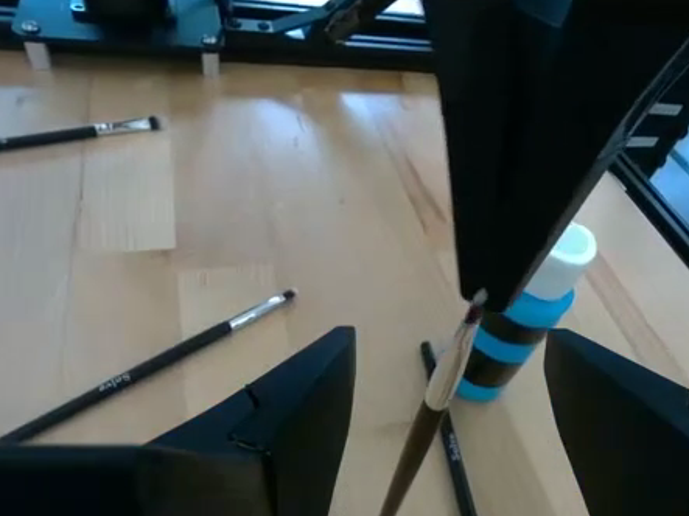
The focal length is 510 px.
How far is the spot at pixel (x=114, y=330) to the white cap @ (x=568, y=254)? Tell me briefly.
Somewhere around 7.7 inches.
How far away from the viewer does the spot at pixel (x=330, y=275) sit? Tell me briefly.
The camera is 10.8 inches from the spot at pixel (x=330, y=275).
The white cap @ (x=568, y=254) is how far from the camera? Tell me briefly.
The white cap @ (x=568, y=254) sits about 6.6 inches away.
